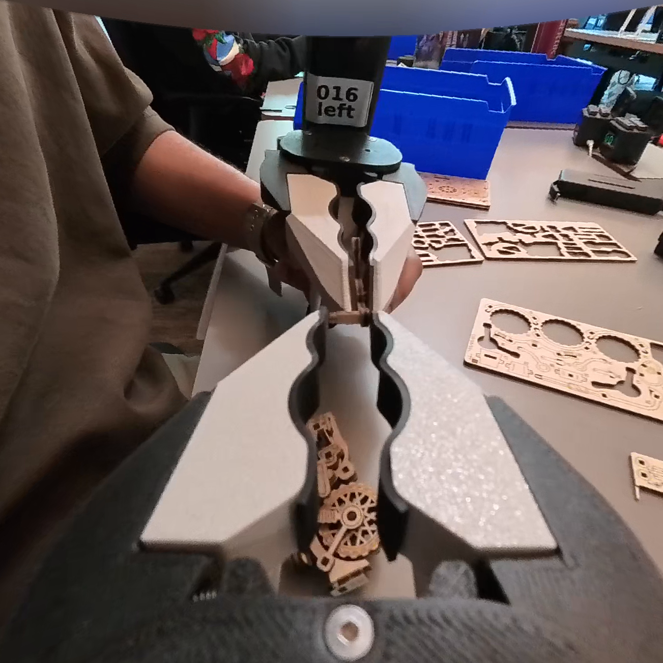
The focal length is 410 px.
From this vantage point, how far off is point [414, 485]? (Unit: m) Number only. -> 0.071
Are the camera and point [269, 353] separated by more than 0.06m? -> yes
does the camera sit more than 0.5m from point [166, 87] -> yes
